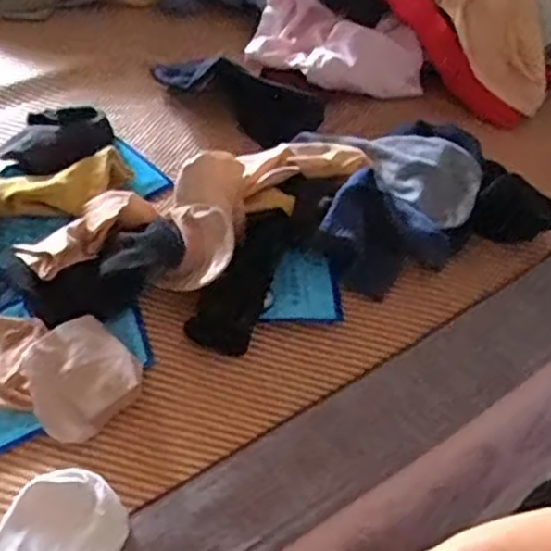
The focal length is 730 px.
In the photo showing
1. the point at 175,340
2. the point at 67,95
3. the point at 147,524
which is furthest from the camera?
the point at 67,95

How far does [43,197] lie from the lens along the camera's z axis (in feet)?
1.952

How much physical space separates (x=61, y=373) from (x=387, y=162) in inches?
12.71

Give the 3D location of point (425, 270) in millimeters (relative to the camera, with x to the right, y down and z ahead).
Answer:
(121, -4, 592)

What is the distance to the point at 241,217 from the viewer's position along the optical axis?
0.593m

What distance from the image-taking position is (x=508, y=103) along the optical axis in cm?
71.1

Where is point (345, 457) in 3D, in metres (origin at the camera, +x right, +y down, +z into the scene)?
(0.051, 0.130, 0.539)

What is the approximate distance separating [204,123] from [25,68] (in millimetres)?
210

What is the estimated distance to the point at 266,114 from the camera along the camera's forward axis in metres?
0.687

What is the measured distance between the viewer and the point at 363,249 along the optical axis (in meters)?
0.579

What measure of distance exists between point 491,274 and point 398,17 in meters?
0.287

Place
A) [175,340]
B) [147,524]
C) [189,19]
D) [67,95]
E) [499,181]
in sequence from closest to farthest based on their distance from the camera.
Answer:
[147,524]
[175,340]
[499,181]
[67,95]
[189,19]

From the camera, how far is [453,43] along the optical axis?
695 millimetres

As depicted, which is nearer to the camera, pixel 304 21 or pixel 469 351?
pixel 469 351

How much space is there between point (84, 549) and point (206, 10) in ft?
1.873

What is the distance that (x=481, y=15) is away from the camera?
27.17 inches

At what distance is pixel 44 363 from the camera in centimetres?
51.7

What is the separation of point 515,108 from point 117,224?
1.349ft

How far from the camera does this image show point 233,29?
0.798 meters

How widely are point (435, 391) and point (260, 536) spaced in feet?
0.561

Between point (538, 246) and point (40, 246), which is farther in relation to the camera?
point (538, 246)

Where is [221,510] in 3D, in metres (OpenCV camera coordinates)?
(-0.035, 0.154, 0.497)

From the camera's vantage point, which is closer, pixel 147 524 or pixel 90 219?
pixel 147 524
